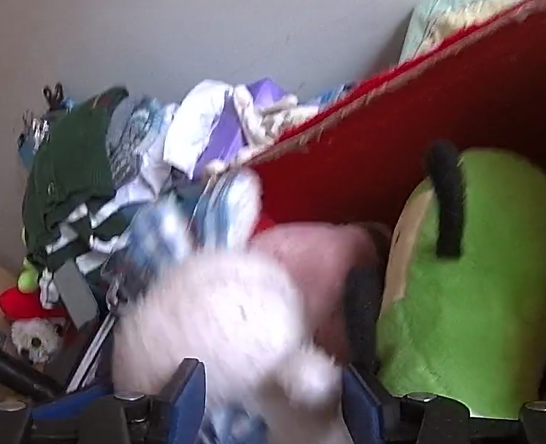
Q1. distance from camera to pixel (421, 436)? [cm] Digits only.
A1. 8.0

Q2. Estimate how far from the lens pixel (499, 377) is. [cm] Digits only.
A2. 16.1

Q3. Could you work out the distance between pixel (371, 123) and pixel (499, 377)? [cm] Digits only.
A3. 13.6

Q4. Length of the straight line joining pixel (517, 201) and pixel (71, 131)? [cm] Digits only.
A4. 65.4

Q5. From the camera's point of view, is pixel (517, 201) or pixel (122, 434) farther away?
A5. pixel (517, 201)

Q6. Is pixel (71, 131) farther from the camera than pixel (371, 123), or is it the other way around?
A6. pixel (71, 131)

Q7. Checking: how far is pixel (468, 253) from my camera right now? [cm] Digits only.
A7. 17.9

